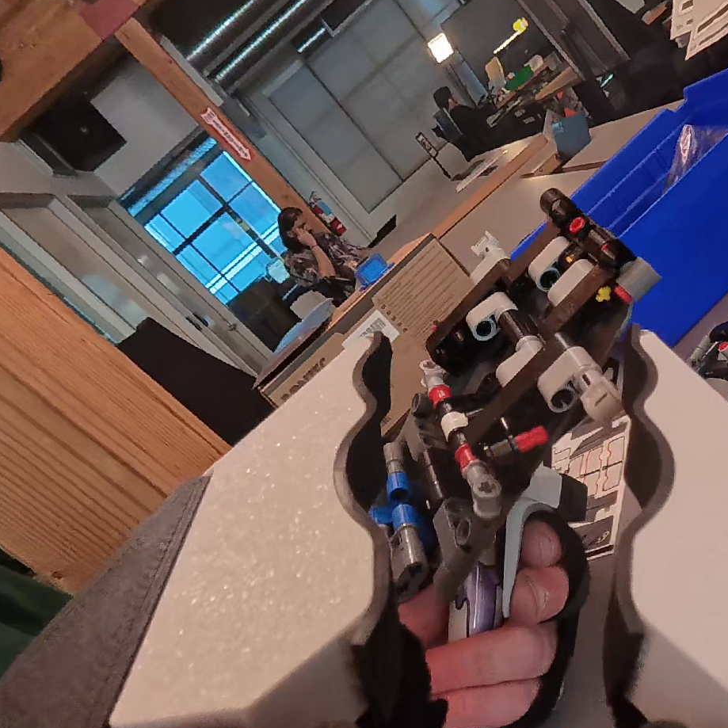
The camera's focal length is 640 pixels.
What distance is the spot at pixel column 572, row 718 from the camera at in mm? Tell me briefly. It's 286 mm away.
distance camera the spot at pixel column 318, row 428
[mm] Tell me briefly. 104 mm, roughly.
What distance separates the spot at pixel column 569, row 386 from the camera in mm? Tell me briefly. Depth: 149 mm.
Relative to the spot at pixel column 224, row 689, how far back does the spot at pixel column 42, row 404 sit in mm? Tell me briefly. Around 636 mm, I think.
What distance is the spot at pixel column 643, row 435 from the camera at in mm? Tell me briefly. Depth: 93 mm.
